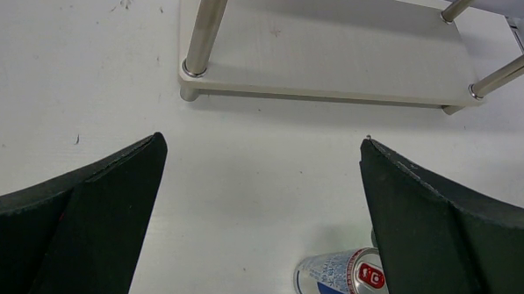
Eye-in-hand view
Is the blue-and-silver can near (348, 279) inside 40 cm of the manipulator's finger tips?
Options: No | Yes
Yes
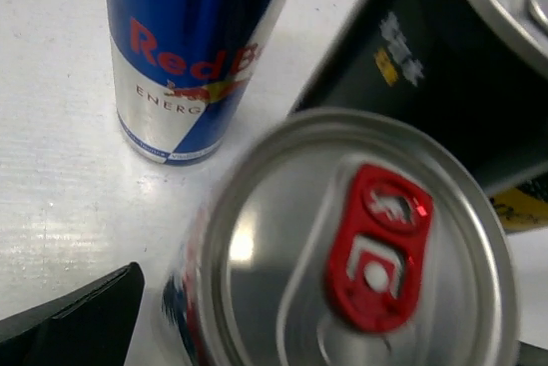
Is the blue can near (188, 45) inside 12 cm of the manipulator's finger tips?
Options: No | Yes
Yes
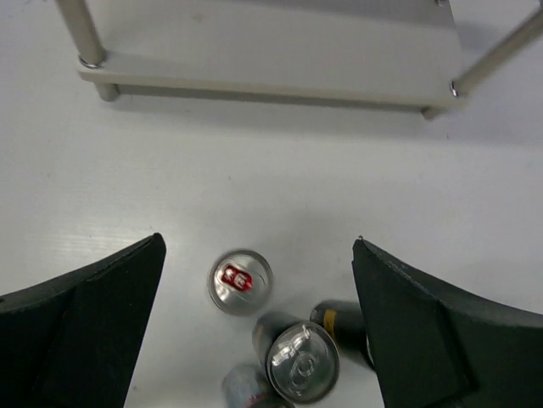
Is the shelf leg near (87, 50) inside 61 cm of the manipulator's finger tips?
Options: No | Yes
Yes
